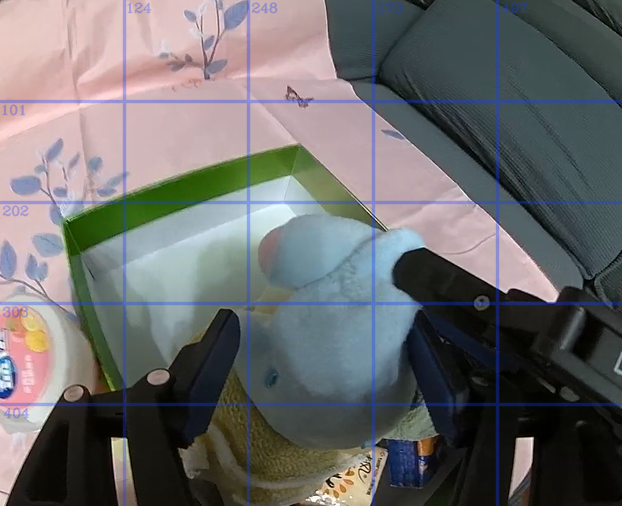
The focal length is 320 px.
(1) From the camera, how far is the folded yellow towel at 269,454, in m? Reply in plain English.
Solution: 0.111 m, roughly.
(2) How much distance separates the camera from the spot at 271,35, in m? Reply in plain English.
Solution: It's 0.439 m away.
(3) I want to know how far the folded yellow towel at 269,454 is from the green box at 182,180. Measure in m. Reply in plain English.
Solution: It comes to 0.177 m.
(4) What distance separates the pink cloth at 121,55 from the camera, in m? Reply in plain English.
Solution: 0.332 m from the camera.
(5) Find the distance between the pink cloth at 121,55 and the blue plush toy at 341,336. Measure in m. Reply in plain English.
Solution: I get 0.490 m.
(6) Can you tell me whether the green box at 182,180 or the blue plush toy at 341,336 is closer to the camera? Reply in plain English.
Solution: The blue plush toy is the nearer one.
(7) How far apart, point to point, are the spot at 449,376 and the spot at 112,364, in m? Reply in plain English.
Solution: Roughly 0.157 m in a straight line.
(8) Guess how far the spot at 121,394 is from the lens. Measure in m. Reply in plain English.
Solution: Roughly 0.072 m.
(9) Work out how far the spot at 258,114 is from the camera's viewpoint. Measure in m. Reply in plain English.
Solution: Approximately 0.390 m.
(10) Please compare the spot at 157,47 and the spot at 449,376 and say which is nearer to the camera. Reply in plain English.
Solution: The spot at 449,376.
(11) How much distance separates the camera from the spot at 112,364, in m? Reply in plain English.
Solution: The depth is 0.135 m.
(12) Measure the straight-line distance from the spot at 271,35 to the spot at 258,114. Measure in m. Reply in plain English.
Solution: Approximately 0.189 m.
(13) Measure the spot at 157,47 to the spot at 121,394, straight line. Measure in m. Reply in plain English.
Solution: approx 0.478 m
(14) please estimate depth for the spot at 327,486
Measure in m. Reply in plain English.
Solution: Roughly 0.138 m.
